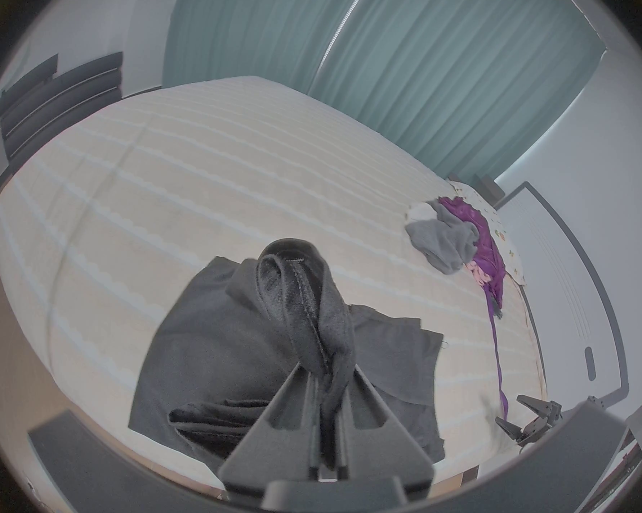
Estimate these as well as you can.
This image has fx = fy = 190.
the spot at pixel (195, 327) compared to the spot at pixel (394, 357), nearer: the spot at pixel (195, 327)
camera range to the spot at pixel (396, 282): 329 mm
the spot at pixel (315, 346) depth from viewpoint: 75 mm
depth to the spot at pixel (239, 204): 283 mm
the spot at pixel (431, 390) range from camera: 223 mm
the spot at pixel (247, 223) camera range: 270 mm
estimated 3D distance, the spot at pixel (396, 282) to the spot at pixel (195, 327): 316 mm
